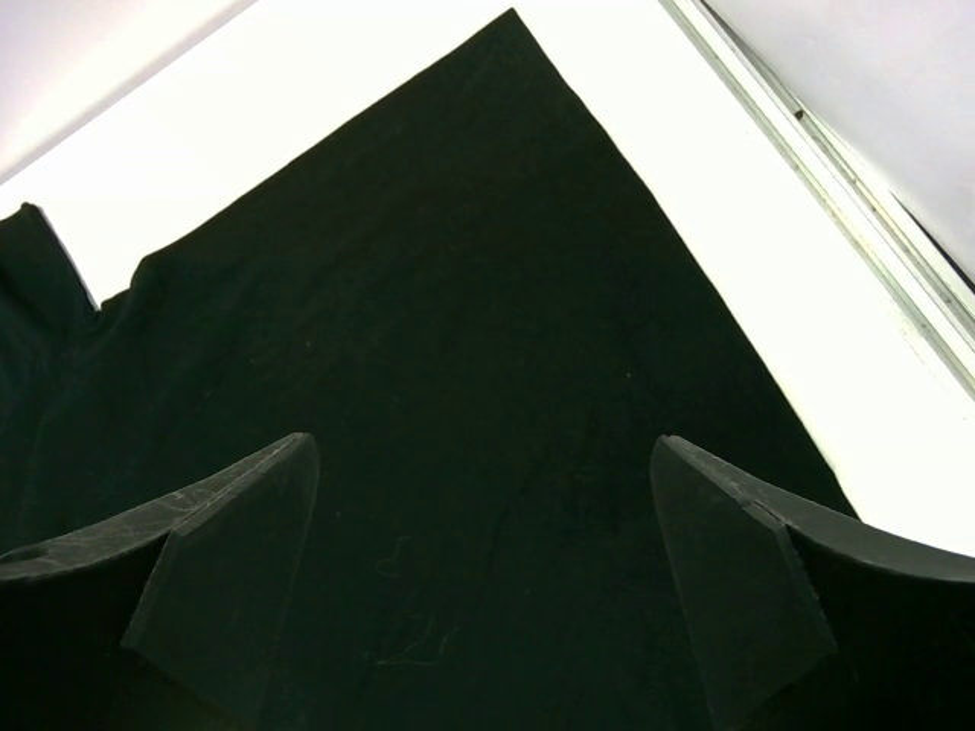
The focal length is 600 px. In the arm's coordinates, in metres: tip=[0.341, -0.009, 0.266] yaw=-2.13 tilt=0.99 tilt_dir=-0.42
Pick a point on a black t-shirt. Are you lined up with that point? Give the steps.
Black t-shirt: pixel (459, 296)
Going straight down, the gripper lands at: (558, 434)
Offset right in the picture ~ -0.071 m
Offset up in the picture ~ 0.098 m
Picture right, in the arm's axes = (cos(yaw), sin(yaw)) = (cos(-2.13), sin(-2.13)) = (-0.531, -0.848)
Picture up, in the arm's axes = (-sin(yaw), cos(yaw)) = (0.848, -0.531)
Move = offset right * picture right + offset up * picture up = -0.071 * (-0.531, -0.848) + 0.098 * (0.848, -0.531) = (0.121, 0.008) m
New position = tip + move = (0.341, -0.009) + (0.121, 0.008) = (0.462, -0.001) m
Length of the move = sqrt(0.121**2 + 0.008**2) = 0.121 m
Lined up (within 0.02 m)? 0.121 >= 0.02, so no
